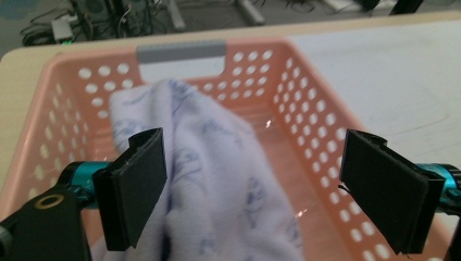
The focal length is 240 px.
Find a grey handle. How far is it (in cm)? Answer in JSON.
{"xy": [181, 51], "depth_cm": 21.1}
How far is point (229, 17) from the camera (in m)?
1.82
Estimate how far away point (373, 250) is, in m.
0.16
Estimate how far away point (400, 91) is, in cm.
33.4
